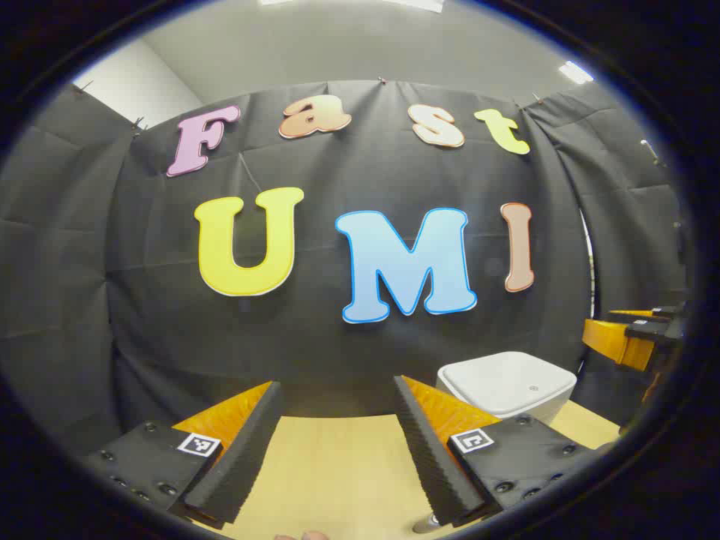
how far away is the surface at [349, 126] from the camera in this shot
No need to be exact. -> 55 centimetres
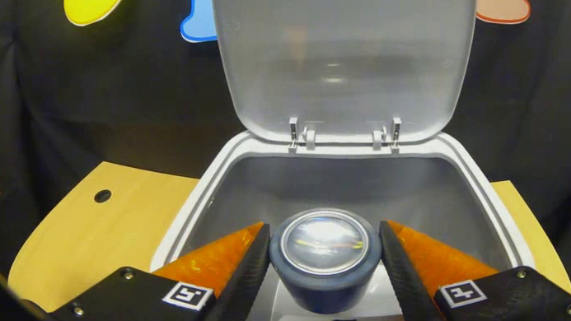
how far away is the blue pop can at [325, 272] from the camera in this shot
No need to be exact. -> 11 centimetres
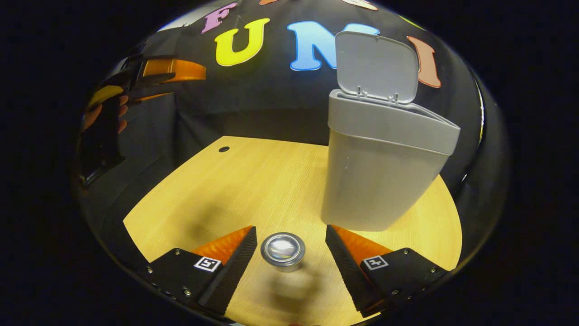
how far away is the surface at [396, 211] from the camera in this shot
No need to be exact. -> 21 centimetres
